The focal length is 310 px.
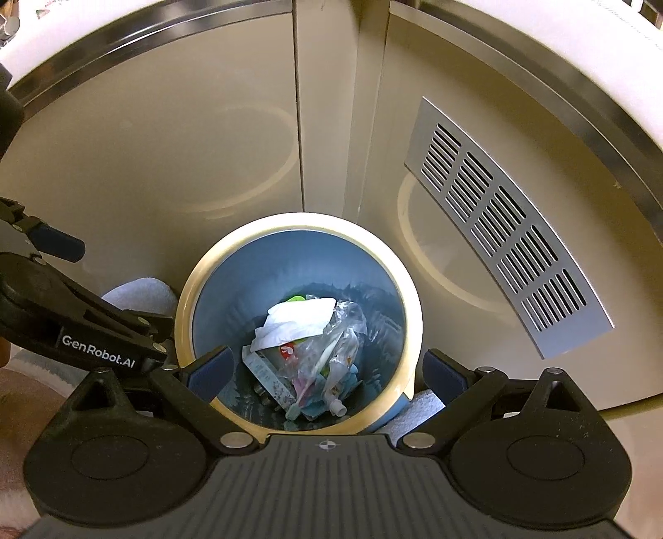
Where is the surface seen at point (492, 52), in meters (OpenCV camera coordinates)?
(0.108, -0.153, 0.147)

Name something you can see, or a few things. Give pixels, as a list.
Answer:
- beige cabinet panels (165,145)

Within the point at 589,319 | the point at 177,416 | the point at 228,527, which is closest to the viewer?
the point at 228,527

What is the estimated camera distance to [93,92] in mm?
153

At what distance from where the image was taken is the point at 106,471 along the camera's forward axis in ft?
0.12

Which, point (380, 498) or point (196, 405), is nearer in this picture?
point (380, 498)

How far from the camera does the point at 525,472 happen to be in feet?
0.13

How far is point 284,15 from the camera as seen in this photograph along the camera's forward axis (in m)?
0.18

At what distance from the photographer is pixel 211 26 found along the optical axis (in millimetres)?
162

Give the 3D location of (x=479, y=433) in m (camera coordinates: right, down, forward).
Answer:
(0.031, 0.032, 0.055)

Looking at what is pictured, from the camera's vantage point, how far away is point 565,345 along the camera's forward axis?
7.60 inches

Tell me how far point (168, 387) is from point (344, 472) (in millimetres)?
54

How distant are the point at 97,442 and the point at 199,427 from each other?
24mm

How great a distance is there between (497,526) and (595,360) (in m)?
0.22

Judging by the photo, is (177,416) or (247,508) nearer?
(247,508)

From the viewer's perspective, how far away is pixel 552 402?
71 millimetres

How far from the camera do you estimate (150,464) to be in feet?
0.14

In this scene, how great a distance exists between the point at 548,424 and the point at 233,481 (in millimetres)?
66
